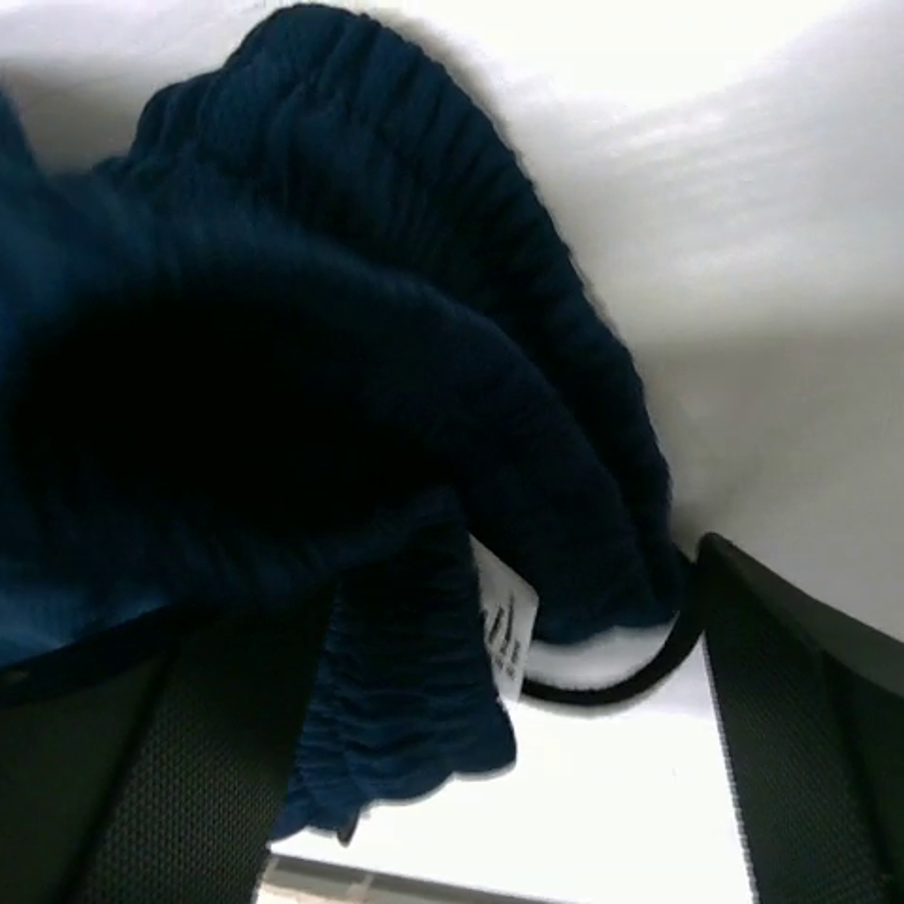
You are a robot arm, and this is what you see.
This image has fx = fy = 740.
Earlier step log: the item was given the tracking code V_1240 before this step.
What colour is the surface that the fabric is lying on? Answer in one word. White
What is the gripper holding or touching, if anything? It appears to be touching a dark blue piece of ribbed or crinkled fabric.
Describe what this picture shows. A close-up view of dark blue crinkled fabric with a small white tag and a black cord, against a white surface, with dark gripper fingers at the lower edges.
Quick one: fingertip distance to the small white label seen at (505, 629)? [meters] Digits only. 0.018
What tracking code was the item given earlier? V_1240
